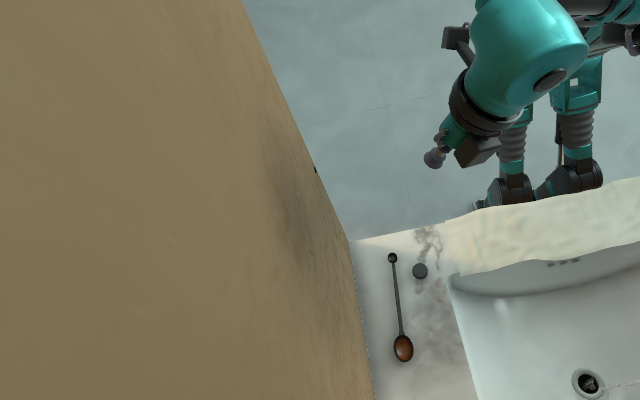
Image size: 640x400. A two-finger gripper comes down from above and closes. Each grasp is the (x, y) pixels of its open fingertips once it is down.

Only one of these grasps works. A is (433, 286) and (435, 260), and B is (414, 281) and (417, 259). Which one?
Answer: B

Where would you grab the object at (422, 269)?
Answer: [[406, 271], [433, 271]]

